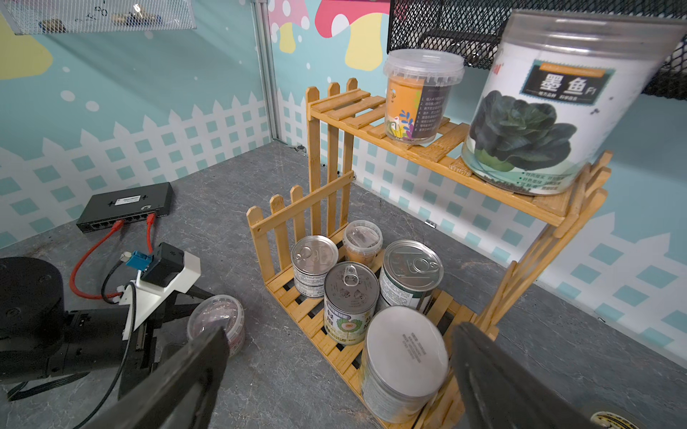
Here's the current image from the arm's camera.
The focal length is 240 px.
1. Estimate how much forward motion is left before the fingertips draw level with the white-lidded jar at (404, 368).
0.087 m
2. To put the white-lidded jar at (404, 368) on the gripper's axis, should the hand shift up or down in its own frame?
Down
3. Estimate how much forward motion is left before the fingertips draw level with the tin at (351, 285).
0.189 m
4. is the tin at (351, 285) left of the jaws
No
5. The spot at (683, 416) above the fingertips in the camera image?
No
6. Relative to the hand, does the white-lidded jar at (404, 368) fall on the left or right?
Right
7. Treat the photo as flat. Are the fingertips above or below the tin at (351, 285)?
Below
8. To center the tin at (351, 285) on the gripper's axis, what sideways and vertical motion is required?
Right 0.016 m / down 0.148 m
